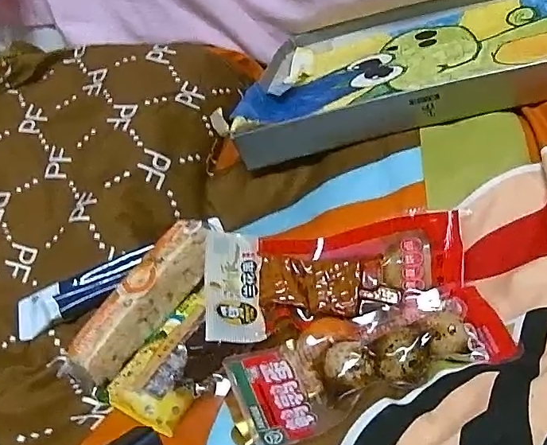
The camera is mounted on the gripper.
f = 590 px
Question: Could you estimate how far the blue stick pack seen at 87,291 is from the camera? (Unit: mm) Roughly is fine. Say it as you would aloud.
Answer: four hundred twenty-nine millimetres

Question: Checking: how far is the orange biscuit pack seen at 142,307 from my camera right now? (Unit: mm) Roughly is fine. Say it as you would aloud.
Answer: three hundred seventy-three millimetres

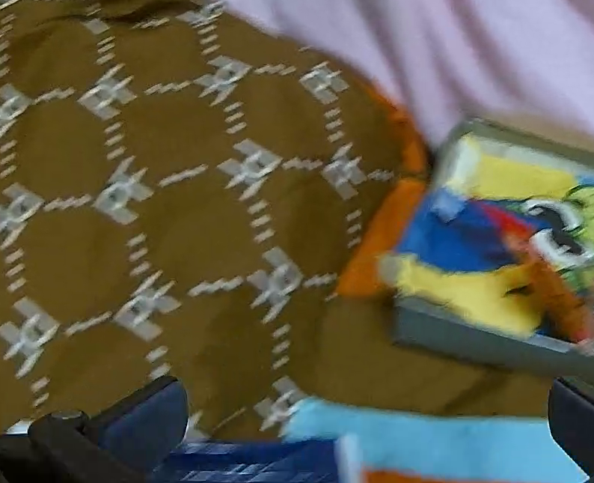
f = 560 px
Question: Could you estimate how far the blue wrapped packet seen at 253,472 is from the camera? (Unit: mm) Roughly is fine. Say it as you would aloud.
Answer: two hundred fifty-three millimetres

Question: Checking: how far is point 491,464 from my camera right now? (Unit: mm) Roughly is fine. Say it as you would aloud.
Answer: two hundred seventy-seven millimetres

